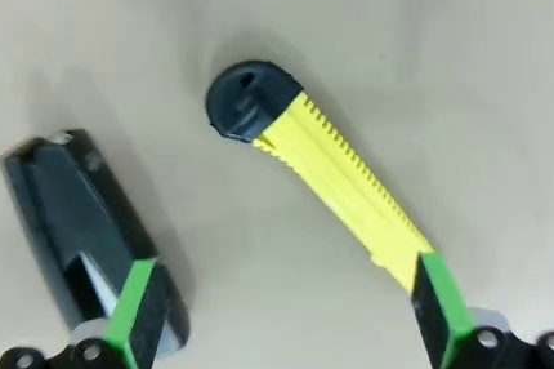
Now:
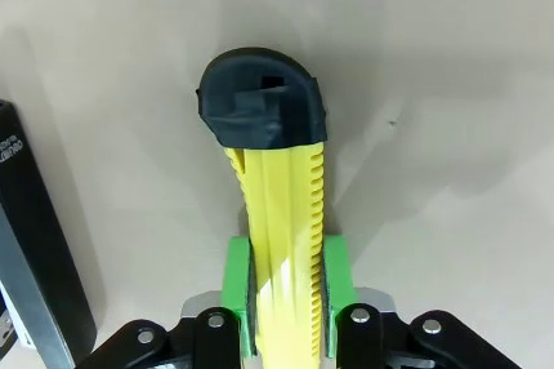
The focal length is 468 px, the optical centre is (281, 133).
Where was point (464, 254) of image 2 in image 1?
[461, 146]
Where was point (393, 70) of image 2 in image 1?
[370, 22]
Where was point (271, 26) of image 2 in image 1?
[278, 14]
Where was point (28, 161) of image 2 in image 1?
[106, 172]
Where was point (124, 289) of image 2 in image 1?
[206, 262]
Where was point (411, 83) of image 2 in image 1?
[384, 28]
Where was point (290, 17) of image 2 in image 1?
[290, 4]
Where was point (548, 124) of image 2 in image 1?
[488, 31]
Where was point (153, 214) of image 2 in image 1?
[220, 185]
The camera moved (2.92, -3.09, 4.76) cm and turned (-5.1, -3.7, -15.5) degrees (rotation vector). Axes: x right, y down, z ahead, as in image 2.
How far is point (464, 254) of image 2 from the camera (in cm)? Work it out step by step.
Same point in image 1: (461, 146)
Lens distortion: too large to triangulate
Estimated depth: about 15.3 cm
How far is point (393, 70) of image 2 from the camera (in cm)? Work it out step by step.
Same point in image 1: (370, 22)
Lens distortion: small
With the camera's turn undone = (370, 22) rotated by (5.1, 3.7, 15.5) degrees = (437, 9)
Shift in y = 9 - 70 = -61 px
Pixels from centre = 9 - 133 = -124 px
Depth = (focal length * move down - pixels from centre * move ahead) / shift = (468 * (-3.09) - (-124) * 4.76) / (-61) = (-1446.12 - (-590.24)) / (-61) = -855.88 / (-61) = 14.0 cm
